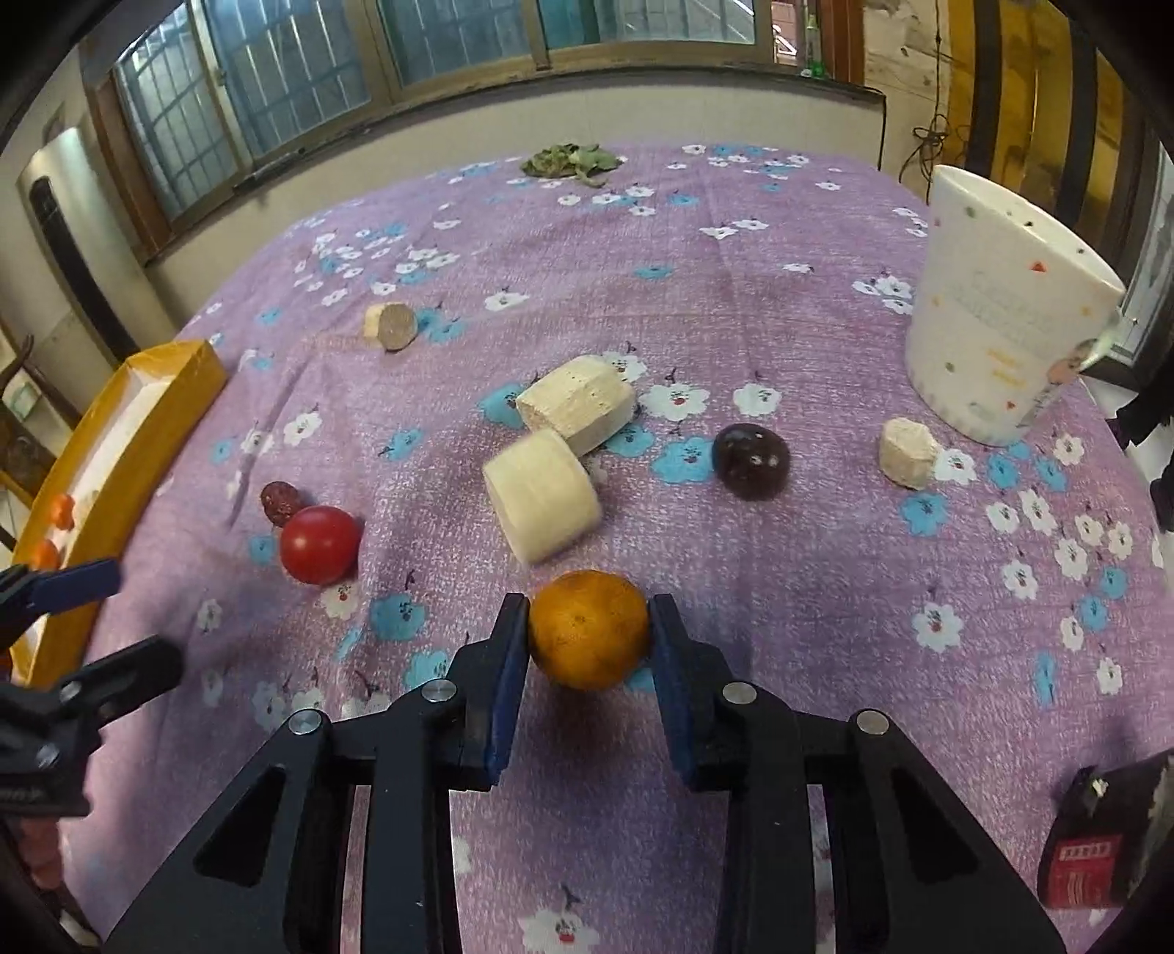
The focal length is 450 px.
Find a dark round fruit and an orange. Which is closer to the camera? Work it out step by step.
Dark round fruit: pixel (752, 459), depth ≈ 13.9 cm
Orange: pixel (588, 621), depth ≈ 10.3 cm
Comparison: 10.3 < 13.9
Closer: orange
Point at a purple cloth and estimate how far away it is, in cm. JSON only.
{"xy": [719, 326], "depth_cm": 20.6}
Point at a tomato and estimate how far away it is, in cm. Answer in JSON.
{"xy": [320, 538], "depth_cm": 14.2}
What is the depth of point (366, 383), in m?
0.219
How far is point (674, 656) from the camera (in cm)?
9.1
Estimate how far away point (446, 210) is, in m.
0.385
